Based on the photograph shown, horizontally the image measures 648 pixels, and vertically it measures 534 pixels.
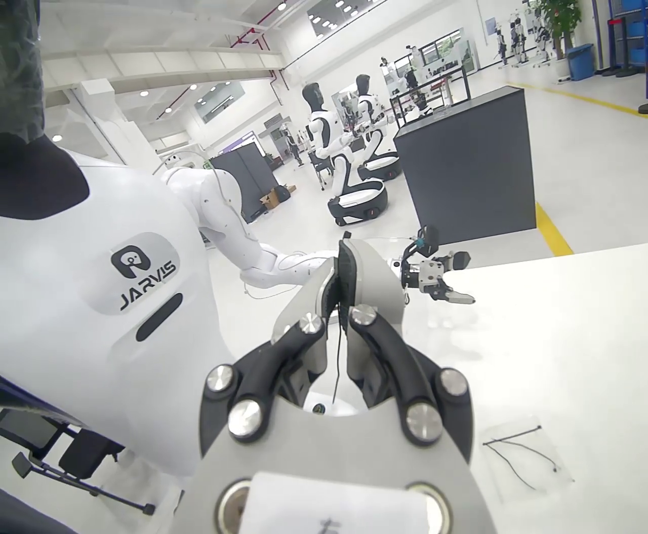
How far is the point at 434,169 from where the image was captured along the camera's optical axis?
5.510 feet

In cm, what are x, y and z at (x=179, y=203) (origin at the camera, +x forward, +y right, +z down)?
(34.4, -22.8, -7.5)

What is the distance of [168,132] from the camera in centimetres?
549.9

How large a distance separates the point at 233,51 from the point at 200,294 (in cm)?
679.6

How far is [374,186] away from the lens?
2.747m

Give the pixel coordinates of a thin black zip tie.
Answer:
(338, 365)

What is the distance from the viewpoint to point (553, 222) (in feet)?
5.463

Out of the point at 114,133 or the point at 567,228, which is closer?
the point at 567,228

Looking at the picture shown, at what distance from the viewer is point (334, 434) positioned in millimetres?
57

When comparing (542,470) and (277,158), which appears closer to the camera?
(542,470)

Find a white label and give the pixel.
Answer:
(343, 497)

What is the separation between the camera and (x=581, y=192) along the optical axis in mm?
1762

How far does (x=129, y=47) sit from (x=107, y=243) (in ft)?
18.220

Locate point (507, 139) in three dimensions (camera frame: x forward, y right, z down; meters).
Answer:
(1.474, 1.059, -0.703)

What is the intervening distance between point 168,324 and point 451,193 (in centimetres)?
186.5

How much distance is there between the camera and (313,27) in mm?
5353

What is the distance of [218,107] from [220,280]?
483.4 cm

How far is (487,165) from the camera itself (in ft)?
5.193

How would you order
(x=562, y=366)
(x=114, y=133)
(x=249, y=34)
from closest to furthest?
(x=562, y=366)
(x=114, y=133)
(x=249, y=34)
